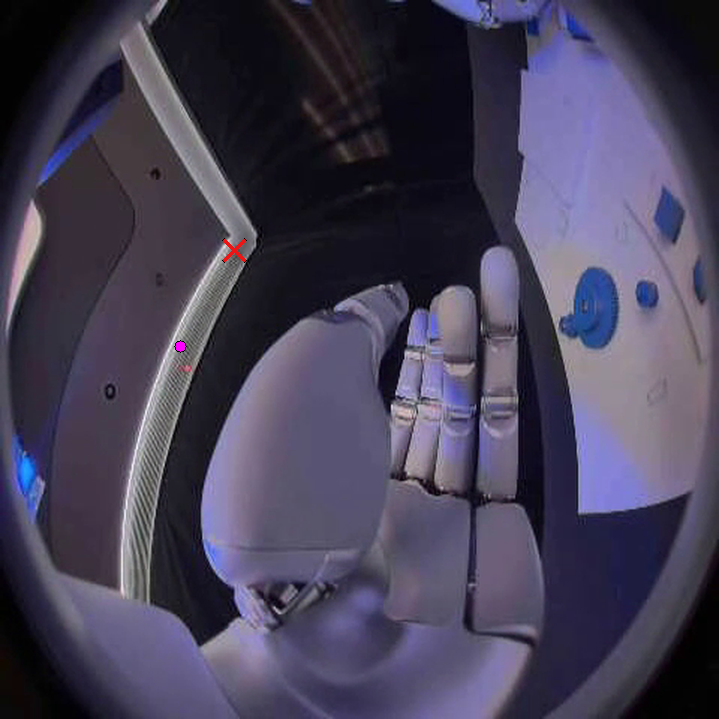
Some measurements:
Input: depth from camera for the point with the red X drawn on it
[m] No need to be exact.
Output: About 1.5 metres from the camera.
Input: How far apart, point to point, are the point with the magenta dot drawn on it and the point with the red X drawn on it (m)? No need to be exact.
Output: About 0.8 metres apart.
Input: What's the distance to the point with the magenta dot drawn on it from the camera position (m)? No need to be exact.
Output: The depth is 1.2 metres.
